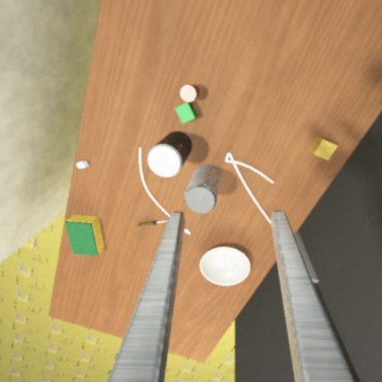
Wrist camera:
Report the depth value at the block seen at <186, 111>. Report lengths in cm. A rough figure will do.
47

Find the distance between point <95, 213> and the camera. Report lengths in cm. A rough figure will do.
68

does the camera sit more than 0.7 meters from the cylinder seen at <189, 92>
No.

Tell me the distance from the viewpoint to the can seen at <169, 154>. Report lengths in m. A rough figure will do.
0.43

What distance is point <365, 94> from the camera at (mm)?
419

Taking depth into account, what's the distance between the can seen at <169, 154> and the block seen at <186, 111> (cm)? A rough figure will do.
11

